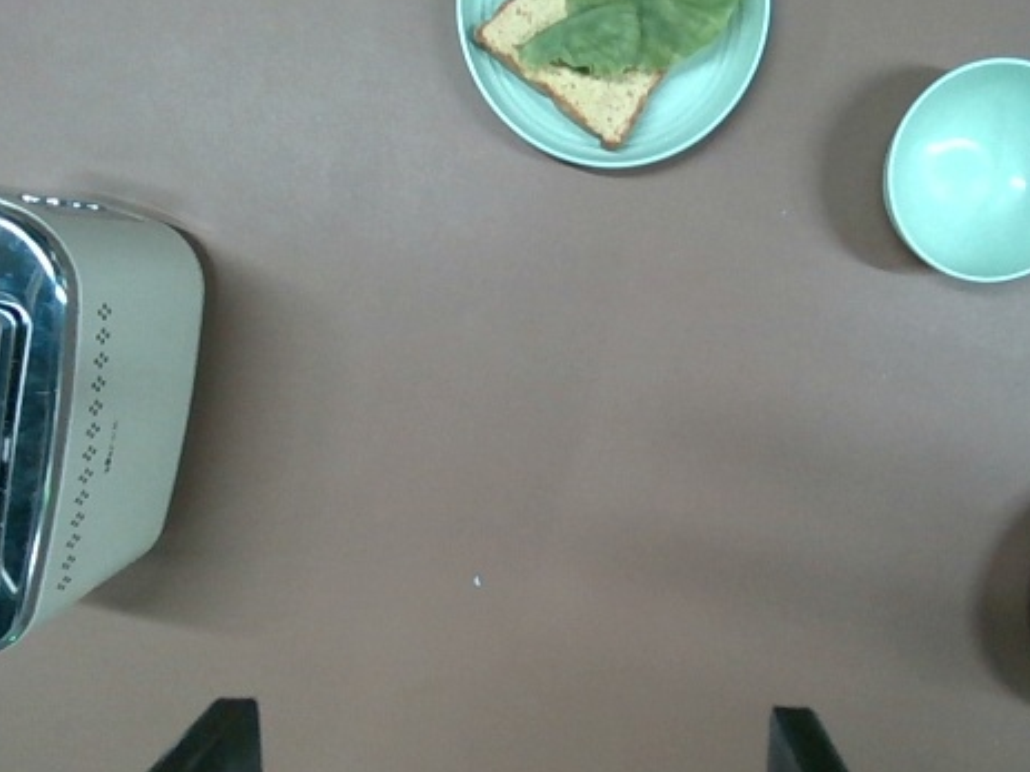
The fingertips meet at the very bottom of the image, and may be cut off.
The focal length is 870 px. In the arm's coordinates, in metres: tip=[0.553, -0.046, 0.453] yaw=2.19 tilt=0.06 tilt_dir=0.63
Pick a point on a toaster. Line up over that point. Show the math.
Toaster: at (25, 323)
Going straight down, the gripper lands at: (555, 421)
Error right in the image ≈ -0.261 m
Error up in the image ≈ 0.078 m
Image right, in the arm's axes = (cos(yaw), sin(yaw)) = (cos(2.19), sin(2.19)) = (-0.580, 0.814)
Image up, in the arm's axes = (-sin(yaw), cos(yaw)) = (-0.814, -0.580)
Move = error right · image right + error up · image up = -0.261 · (-0.580, 0.814) + 0.078 · (-0.814, -0.580) = (0.088, -0.258) m
Goal = tip + move = (0.553, -0.046) + (0.088, -0.258) = (0.641, -0.304) m
Length of the move = √(0.088² + (-0.258)²) = 0.273 m
Already lined up (within 0.02 m)? 0.273 ≥ 0.02, so no
